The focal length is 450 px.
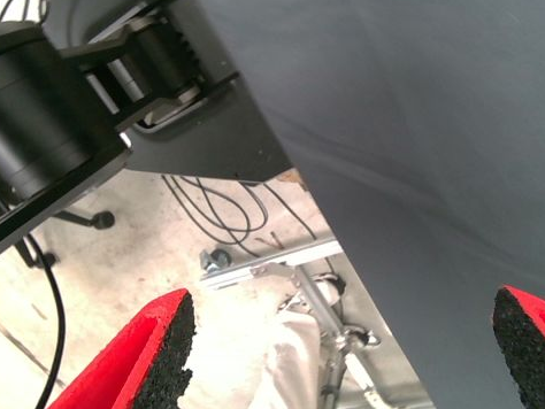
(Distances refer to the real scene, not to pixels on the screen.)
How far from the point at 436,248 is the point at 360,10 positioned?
0.132m

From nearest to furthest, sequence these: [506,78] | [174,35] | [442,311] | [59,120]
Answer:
[506,78] → [442,311] → [59,120] → [174,35]

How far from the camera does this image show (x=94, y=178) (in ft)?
1.619

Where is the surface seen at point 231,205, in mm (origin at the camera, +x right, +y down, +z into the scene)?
(-139, 2, 1558)

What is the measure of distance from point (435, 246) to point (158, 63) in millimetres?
729

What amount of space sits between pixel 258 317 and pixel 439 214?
158.3 centimetres

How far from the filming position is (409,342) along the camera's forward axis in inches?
11.13

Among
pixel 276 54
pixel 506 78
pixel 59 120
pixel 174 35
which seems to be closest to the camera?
pixel 506 78

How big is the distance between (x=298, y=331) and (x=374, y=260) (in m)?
1.262

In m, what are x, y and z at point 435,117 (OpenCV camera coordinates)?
(0.078, -0.042, 0.207)

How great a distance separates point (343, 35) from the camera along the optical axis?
0.200m

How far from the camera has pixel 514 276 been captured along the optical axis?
23.7cm

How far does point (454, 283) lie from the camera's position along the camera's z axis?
0.820 feet

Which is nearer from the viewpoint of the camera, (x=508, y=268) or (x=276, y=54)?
(x=276, y=54)

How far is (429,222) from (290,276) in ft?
4.032

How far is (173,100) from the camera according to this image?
33.65 inches

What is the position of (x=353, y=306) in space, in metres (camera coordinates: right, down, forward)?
(0.294, 0.368, 1.595)

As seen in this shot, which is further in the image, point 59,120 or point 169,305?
point 59,120

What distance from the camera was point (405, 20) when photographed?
0.189m

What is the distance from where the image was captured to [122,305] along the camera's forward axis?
6.922 feet

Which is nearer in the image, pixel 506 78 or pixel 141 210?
pixel 506 78

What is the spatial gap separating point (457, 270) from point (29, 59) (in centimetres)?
44.3

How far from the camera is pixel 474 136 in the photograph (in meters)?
0.205
